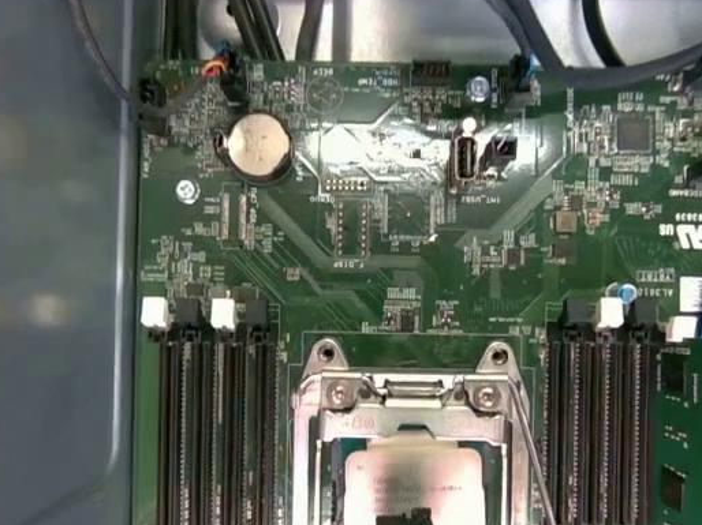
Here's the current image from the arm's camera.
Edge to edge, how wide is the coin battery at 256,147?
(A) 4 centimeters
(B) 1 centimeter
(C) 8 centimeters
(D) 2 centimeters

D

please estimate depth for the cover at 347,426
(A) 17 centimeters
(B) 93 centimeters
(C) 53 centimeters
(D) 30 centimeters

A

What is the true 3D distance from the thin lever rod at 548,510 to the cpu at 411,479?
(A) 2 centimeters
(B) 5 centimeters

B

